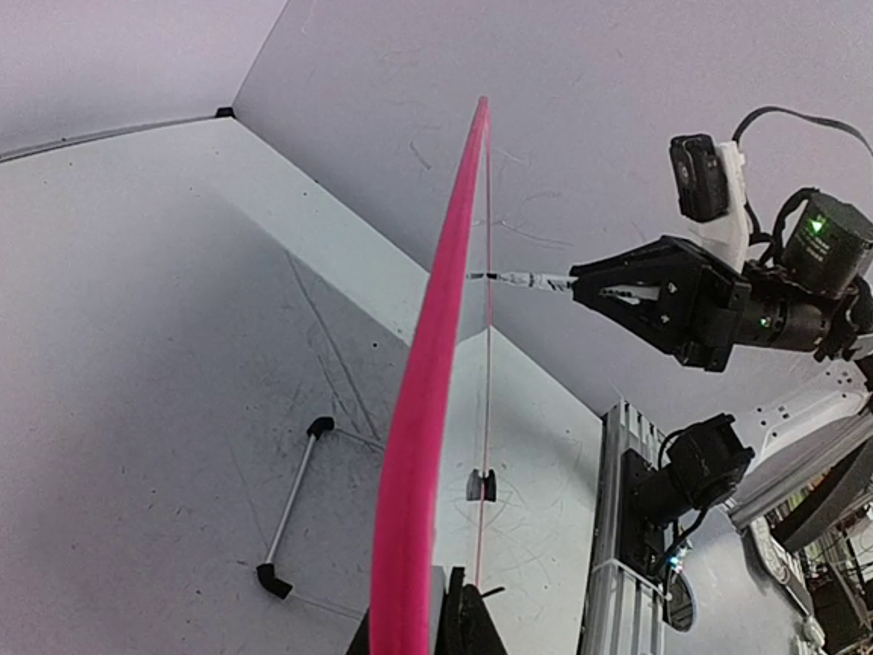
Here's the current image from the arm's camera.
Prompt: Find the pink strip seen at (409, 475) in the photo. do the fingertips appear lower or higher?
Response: Lower.

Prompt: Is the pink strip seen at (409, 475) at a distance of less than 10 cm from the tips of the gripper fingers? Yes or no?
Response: Yes.

